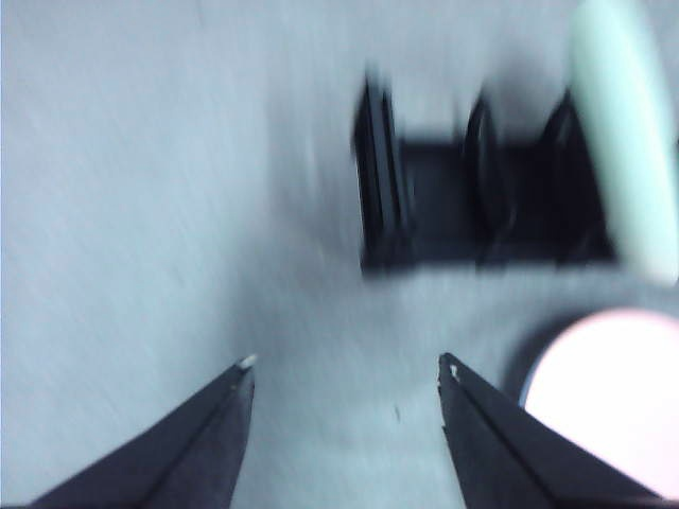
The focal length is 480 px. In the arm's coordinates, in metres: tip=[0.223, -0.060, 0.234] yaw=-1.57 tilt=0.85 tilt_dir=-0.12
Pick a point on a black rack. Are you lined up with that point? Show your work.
Black rack: pixel (470, 198)
Where the gripper would land, going straight down: (305, 457)
Error right in the image: about 0.130 m
Error up in the image: about 0.202 m
Image right, in the arm's axes = (cos(yaw), sin(yaw)) = (cos(-1.57), sin(-1.57)) = (0.001, -1.000)
Image up, in the arm's axes = (-sin(yaw), cos(yaw)) = (1.000, 0.001)
Move = error right * image right + error up * image up = 0.130 * (0.001, -1.000) + 0.202 * (1.000, 0.001) = (0.202, -0.130) m
Target = tip + move = (0.223, -0.060) + (0.202, -0.130) = (0.425, -0.190) m
Length of the move = sqrt(0.202^2 + (-0.130)^2) = 0.240 m
Lined up (within 0.02 m)? 0.240 >= 0.02, so no
